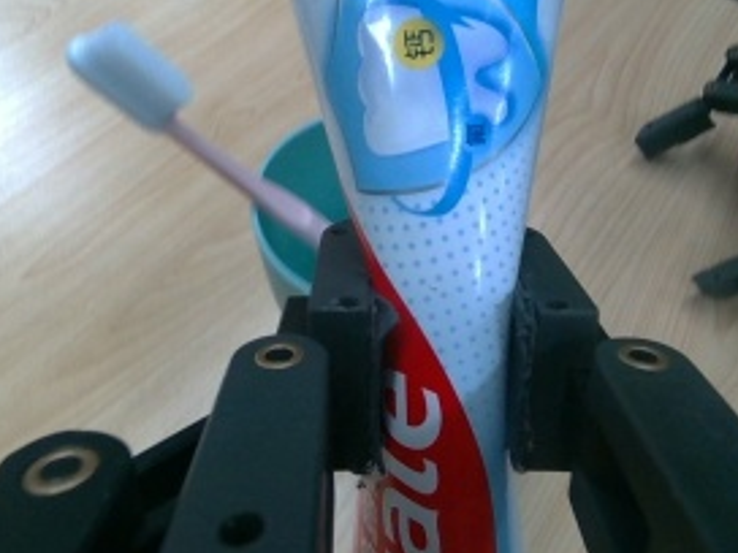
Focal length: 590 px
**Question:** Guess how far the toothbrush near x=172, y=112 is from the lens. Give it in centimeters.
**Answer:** 15.8

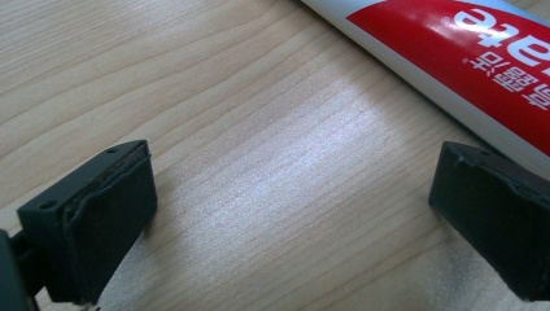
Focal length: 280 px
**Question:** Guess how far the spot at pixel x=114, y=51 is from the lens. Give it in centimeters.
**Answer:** 12.0

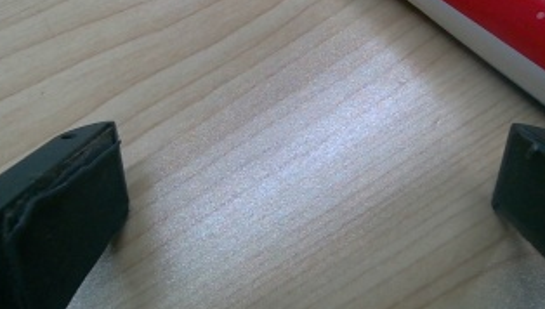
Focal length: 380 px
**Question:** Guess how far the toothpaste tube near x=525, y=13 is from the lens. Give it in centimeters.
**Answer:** 8.8

